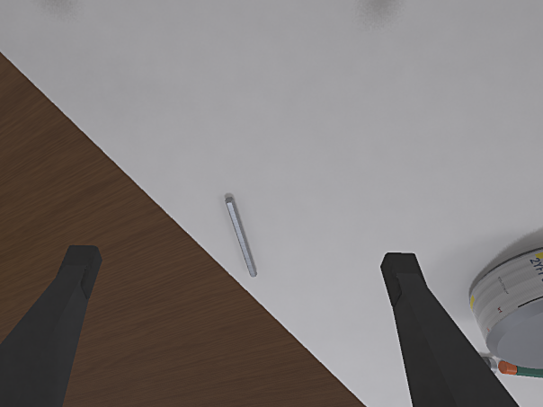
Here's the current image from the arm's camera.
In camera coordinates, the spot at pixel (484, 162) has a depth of 19.3 centimetres.
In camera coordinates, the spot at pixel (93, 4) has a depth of 13.8 centimetres.
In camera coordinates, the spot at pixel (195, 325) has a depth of 149.6 centimetres.
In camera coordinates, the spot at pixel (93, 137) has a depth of 17.6 centimetres.
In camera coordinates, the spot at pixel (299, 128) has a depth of 17.7 centimetres.
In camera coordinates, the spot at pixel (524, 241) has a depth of 23.2 centimetres.
